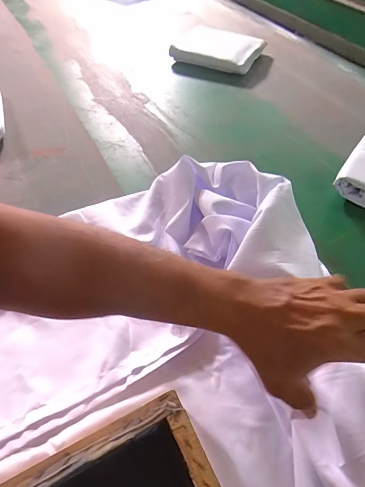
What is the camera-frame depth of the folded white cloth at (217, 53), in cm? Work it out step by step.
Opposite edges: (174, 40), (257, 58)
Real size parallel to the image plane ~ 25.9 cm
Apparent size = sqrt((257 - 174)**2 + (58 - 40)**2) = 85 px
Focal length ~ 340 px
Distance = focal length * real size / apparent size = 340 * 25.9 / 85 = 103.6 cm
